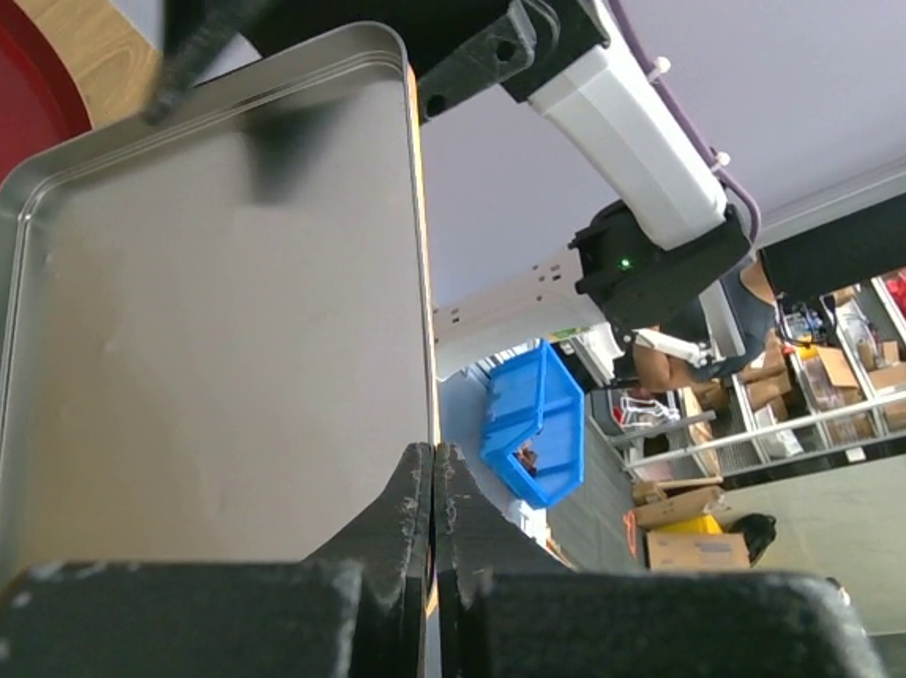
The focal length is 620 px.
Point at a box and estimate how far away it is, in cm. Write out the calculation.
Position in the image: (674, 552)
Edges: (649, 551), (747, 551)
Apparent span = 747 - 649 = 98 px
Actual span: about 61.8 cm
Depth = focal length * actual span / apparent span = 620 * 61.8 / 98 = 391.0 cm
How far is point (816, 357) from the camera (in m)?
3.998
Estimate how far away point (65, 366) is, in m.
0.209
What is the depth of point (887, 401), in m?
3.714
